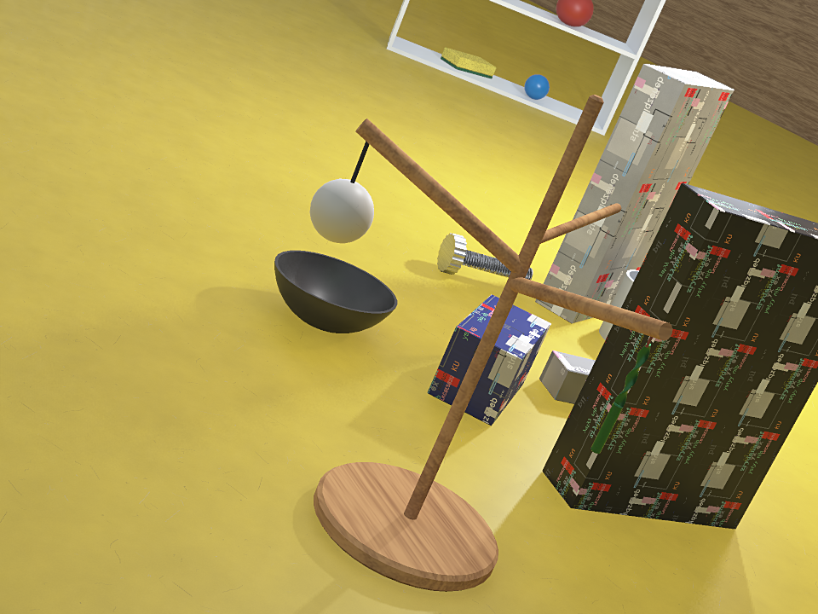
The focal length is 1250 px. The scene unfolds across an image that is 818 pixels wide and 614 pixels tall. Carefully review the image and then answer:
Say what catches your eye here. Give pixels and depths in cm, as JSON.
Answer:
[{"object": "bowl", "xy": [332, 288], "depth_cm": 125.7}]

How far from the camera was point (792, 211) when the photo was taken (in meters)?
2.859

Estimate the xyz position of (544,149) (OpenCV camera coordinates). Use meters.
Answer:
(0.263, -0.305, 2.414)

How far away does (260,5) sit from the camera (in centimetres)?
266.1

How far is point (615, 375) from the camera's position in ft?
3.373

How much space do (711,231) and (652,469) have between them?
8.75 inches

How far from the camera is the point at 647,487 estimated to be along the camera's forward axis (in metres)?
1.070

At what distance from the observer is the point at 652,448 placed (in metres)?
1.050

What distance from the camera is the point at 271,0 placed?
277.2 cm

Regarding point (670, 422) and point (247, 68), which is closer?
point (670, 422)

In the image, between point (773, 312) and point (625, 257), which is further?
point (625, 257)

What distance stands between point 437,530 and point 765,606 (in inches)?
12.14

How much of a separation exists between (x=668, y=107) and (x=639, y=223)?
161 millimetres

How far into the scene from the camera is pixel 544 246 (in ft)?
5.824

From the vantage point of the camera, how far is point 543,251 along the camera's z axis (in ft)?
5.732

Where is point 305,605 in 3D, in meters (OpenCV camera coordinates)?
(-0.065, 0.188, 0.785)

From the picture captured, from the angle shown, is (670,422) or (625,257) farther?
(625,257)

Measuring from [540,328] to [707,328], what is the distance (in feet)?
0.761
